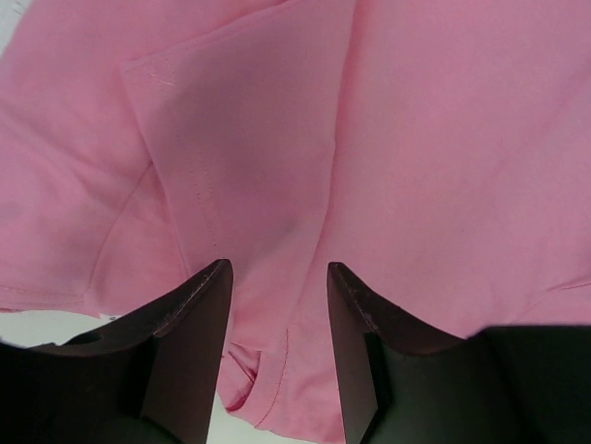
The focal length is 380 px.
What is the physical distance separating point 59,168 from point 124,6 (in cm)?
7.7

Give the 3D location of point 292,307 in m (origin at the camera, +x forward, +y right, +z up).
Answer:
(0.225, -0.002, -0.051)

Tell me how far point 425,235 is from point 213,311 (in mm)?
141

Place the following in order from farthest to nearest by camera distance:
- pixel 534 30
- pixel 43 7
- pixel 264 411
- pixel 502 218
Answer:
pixel 264 411 → pixel 502 218 → pixel 534 30 → pixel 43 7

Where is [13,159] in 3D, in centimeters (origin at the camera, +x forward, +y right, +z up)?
(16.8, -12.7, 2.8)

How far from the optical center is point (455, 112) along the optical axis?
191 millimetres

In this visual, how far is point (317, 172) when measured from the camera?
0.190m

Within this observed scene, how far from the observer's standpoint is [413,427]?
0.060m

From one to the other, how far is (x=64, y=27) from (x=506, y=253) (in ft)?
0.846

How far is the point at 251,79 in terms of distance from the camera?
0.540ft

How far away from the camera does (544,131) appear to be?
0.661 feet

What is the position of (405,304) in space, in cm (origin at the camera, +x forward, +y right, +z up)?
(23.6, 6.9, -5.2)

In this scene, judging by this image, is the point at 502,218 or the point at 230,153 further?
the point at 502,218

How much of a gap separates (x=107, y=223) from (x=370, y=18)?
0.515ft

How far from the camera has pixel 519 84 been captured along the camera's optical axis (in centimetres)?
18.9

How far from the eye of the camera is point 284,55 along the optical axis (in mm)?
163

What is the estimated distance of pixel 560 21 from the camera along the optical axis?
0.589 feet

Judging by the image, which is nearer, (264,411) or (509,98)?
(509,98)

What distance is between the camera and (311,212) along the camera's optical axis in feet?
0.657

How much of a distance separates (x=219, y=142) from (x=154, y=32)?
2.06 inches

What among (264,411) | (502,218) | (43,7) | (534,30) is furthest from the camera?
(264,411)

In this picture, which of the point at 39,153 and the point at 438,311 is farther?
the point at 438,311

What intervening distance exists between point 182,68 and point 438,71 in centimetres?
11.8
